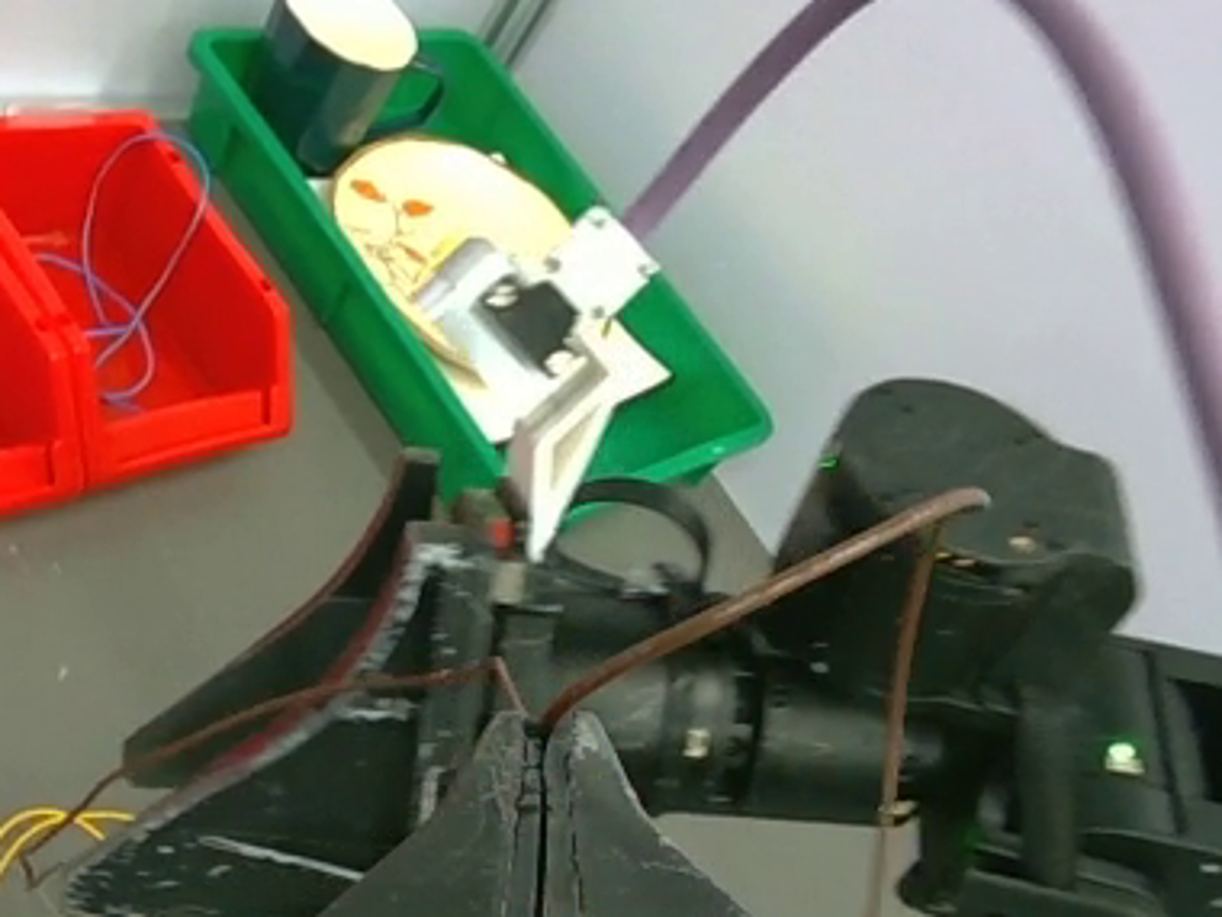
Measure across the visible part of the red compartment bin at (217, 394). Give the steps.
True span ≈ 18.5 cm
Opposite edges: (60, 115), (214, 451)
Span in the image = √((214 − 60)² + (451 − 115)²) = 370 px
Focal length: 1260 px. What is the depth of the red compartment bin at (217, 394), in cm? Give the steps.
Depth = focal length × true span ÷ span in the image = 1260 × 18.5 ÷ 370 = 63.0 cm
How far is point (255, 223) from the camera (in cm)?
76.3
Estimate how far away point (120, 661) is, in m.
0.573
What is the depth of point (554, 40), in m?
0.931
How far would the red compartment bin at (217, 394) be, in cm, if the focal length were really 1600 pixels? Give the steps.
Depth = focal length × true span ÷ span in the image = 1600 × 18.5 ÷ 370 = 80.0 cm
